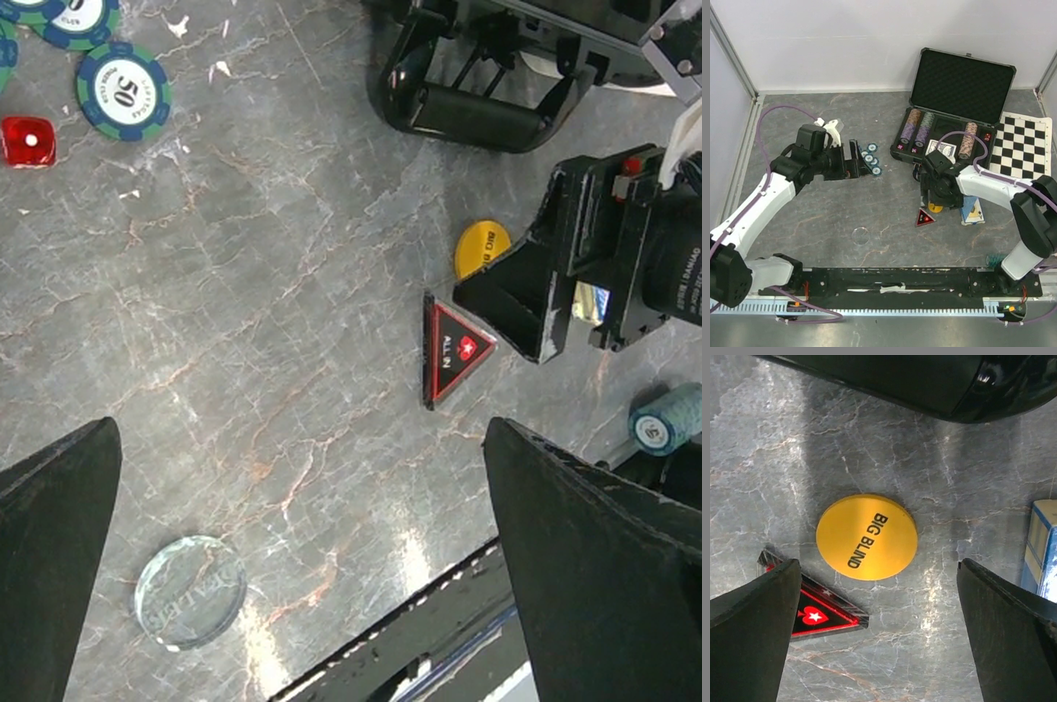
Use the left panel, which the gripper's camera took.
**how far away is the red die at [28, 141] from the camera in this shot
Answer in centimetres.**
Along the camera's viewing axis, the red die at [28, 141] is 23.0 centimetres out.

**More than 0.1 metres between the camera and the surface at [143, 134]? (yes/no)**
Yes.

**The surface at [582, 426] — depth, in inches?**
In this image, the depth of the surface at [582, 426] is roughly 19.6 inches.

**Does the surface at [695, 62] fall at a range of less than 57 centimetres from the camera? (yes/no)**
Yes.

